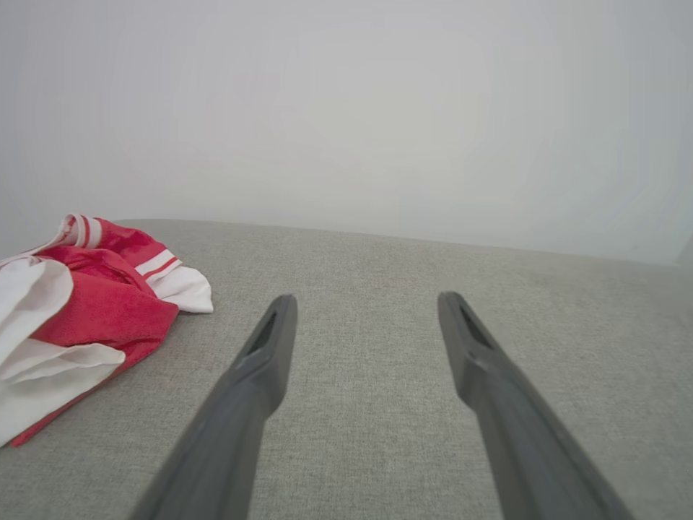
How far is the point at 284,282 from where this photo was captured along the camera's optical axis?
35.2cm

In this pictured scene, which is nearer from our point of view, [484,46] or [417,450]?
[417,450]

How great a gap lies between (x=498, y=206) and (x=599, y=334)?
330 mm

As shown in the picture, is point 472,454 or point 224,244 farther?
point 224,244

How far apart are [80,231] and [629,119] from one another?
0.718 m

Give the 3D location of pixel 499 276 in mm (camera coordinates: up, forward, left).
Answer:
(-18, 381, -166)

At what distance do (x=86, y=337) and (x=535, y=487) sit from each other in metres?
0.248

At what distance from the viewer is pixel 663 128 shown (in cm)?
53.0

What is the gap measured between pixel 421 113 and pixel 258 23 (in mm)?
250

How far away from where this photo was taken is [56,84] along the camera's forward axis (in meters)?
0.495

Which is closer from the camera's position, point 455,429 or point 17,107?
point 455,429

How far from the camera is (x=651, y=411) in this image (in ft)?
0.796

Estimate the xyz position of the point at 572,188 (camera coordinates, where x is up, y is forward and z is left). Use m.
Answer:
(0.122, 0.583, -0.387)

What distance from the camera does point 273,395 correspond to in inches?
3.40

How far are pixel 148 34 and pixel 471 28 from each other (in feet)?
1.398

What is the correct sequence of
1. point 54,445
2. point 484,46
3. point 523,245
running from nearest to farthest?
point 54,445 → point 484,46 → point 523,245

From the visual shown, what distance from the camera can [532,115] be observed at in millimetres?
520

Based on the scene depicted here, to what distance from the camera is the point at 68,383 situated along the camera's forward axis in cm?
22.1

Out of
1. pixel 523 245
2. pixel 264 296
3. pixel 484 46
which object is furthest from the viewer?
pixel 523 245

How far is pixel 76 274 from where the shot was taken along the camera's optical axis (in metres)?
0.223

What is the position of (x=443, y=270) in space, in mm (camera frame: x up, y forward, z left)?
(-11, 385, -106)

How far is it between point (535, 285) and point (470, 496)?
241 mm

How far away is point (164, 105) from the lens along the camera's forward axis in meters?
0.513
